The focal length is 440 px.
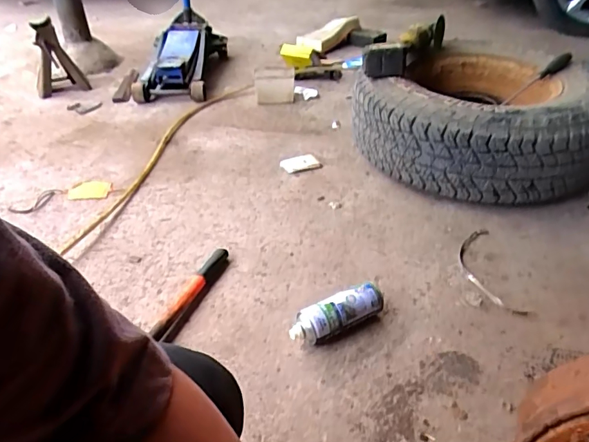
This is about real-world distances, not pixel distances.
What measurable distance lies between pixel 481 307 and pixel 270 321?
1.367 feet

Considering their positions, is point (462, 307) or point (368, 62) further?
point (368, 62)

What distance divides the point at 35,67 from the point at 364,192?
1.48 meters

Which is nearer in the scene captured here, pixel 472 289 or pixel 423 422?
pixel 423 422

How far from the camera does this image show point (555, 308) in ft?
2.84

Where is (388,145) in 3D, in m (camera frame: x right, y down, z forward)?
(0.238, -0.191, 1.121)

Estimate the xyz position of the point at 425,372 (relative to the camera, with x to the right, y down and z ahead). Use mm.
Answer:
(227, 261, 764)

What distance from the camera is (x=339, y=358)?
2.579 ft

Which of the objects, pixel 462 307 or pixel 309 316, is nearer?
pixel 309 316

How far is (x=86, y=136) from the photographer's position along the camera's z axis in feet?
4.76

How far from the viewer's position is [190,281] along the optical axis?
3.006ft

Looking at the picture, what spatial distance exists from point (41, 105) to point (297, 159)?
0.99 meters

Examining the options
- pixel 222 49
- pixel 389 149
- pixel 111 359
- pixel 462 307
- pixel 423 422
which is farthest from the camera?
pixel 222 49

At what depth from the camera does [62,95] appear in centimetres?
166.9

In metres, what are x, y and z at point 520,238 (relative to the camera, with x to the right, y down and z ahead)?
(0.523, 0.041, 1.026)

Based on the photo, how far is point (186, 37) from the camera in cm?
183.4

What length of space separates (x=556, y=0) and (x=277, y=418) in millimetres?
2178

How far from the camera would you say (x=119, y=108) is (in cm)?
160.5

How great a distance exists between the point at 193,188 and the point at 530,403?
36.37 inches

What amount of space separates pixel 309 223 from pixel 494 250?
42.5 centimetres

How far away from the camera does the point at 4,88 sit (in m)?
1.69

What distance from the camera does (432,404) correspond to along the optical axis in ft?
2.36

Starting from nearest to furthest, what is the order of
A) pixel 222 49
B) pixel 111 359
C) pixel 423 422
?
pixel 111 359
pixel 423 422
pixel 222 49
